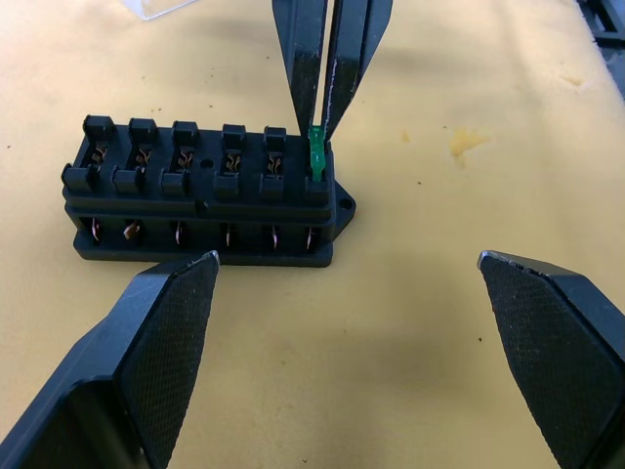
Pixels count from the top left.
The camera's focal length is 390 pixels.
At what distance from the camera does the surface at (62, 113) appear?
17.6 centimetres
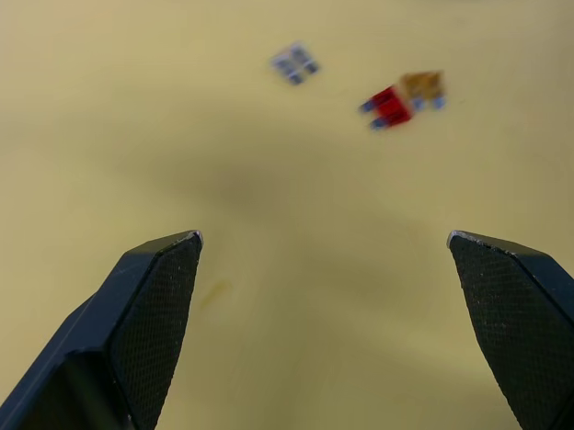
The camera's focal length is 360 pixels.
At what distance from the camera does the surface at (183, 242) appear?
8.7 centimetres
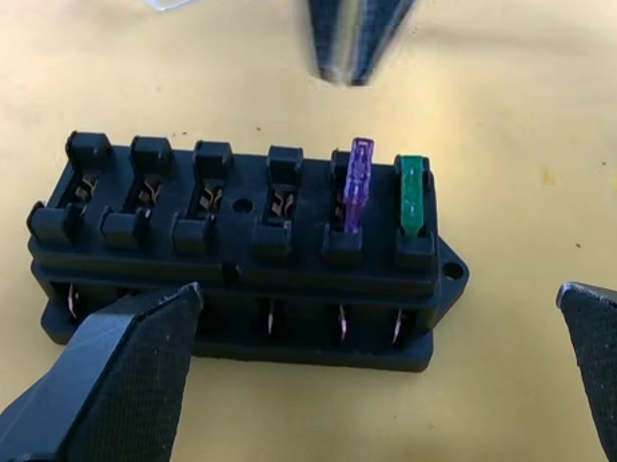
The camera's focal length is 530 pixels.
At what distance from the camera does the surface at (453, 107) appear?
19.0 centimetres
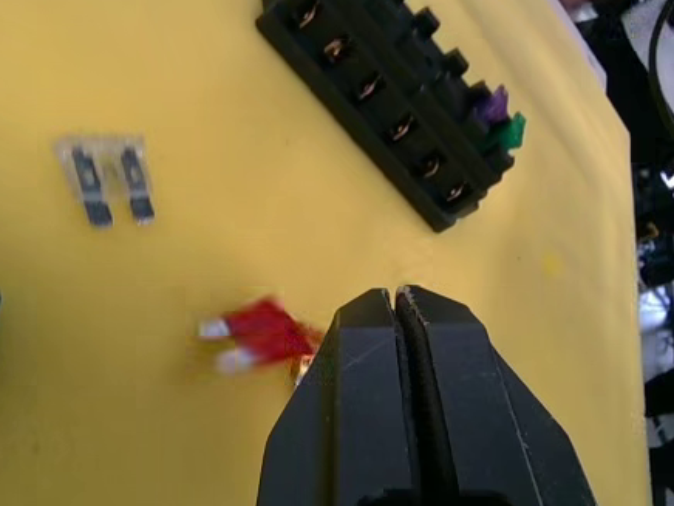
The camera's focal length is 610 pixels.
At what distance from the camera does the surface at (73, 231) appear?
12.2 centimetres
